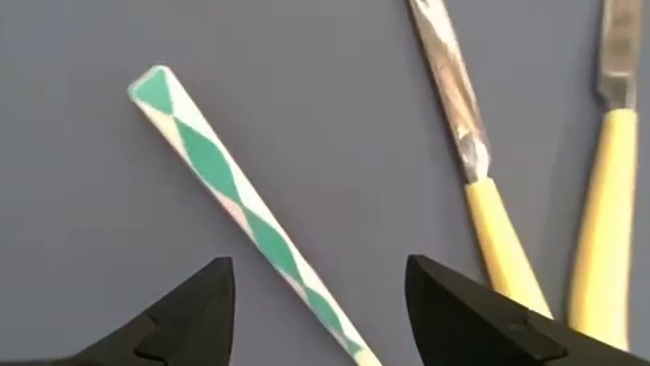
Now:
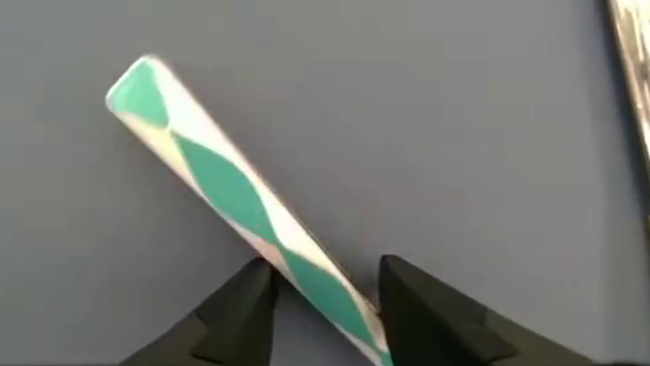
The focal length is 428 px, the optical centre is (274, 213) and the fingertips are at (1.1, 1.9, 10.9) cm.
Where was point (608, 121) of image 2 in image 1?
[429, 115]
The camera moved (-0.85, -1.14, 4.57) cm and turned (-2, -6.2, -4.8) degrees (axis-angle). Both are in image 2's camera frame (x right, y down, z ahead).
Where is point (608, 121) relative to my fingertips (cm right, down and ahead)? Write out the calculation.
Same point in image 1: (429, 115)
Lens distortion: small
With the camera's turn undone = (429, 115) rotated by (2, 6.2, 4.8) degrees = (494, 110)
Shift in x = 494 - 608 = -114 px
Pixels from centre = 494 - 274 = 220 px
Depth = (focal length × move right - pixels from centre × move ahead) / shift = (428 × (-0.85) - 220 × 4.57) / (-114) = (-363.8 - 1005.4) / (-114) = -1369.2 / (-114) = 12.0 cm
Right of the camera = (x - centre x) × depth / focal length = (608 - 274) × 12.0 / 428 = 9.4 cm
Down from the camera = (y - centre y) × depth / focal length = (121 - 213) × 12.0 / 428 = -2.6 cm
From the fingertips = (right, down, depth) - fingertips = (9.4, -2.6, 12.0) - (1.1, 1.9, 10.9) = (8.3, -4.5, 1.1) cm
If I closed now, would that point be between the fingertips? no
